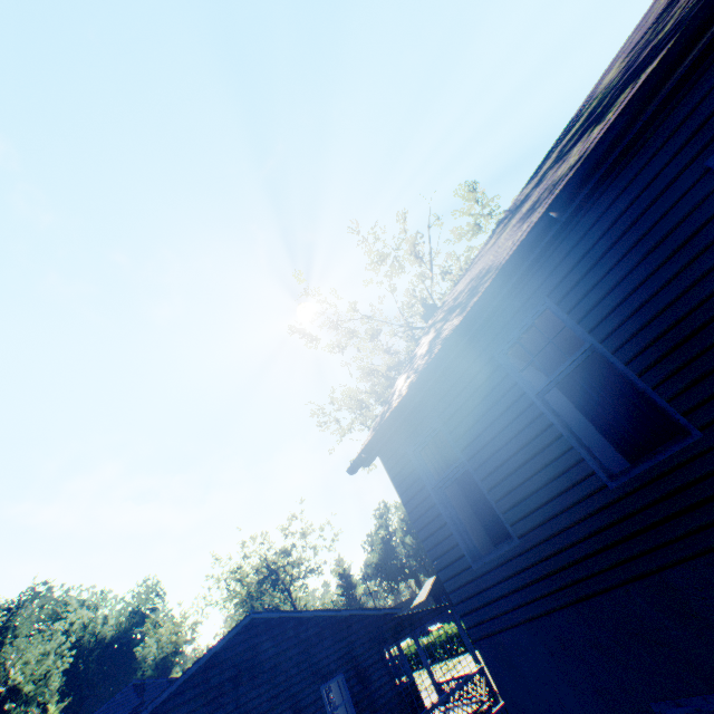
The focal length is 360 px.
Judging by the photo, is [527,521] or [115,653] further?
[115,653]

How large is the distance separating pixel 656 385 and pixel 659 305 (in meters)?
0.80

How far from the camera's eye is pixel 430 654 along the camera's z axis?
3212cm

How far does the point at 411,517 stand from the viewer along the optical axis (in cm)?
646

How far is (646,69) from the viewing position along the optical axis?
3.71m

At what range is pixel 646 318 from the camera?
12.0 ft

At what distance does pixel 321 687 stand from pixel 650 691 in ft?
46.5

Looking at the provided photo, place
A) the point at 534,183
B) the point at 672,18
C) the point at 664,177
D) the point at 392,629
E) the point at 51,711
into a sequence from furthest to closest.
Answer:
1. the point at 51,711
2. the point at 392,629
3. the point at 534,183
4. the point at 672,18
5. the point at 664,177

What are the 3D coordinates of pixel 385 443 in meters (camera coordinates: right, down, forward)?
(0.55, 1.67, 6.89)

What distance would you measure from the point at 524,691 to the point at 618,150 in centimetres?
668

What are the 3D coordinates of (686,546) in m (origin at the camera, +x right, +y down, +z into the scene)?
(3.15, 1.81, 3.41)

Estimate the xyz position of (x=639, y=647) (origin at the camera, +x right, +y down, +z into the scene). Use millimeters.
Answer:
(2946, 3027, 3719)

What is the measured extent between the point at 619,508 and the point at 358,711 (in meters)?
15.5

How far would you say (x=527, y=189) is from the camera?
883cm

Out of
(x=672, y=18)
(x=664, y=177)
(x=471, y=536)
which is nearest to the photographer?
(x=664, y=177)

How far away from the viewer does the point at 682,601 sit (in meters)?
3.44

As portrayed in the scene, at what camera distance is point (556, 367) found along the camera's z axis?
15.8ft

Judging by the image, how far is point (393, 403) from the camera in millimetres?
7125

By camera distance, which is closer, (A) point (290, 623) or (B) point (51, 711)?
(A) point (290, 623)

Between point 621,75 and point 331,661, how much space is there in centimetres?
1928

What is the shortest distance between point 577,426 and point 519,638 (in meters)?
8.13

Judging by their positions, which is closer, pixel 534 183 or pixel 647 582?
pixel 647 582

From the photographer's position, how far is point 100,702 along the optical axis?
68375 millimetres
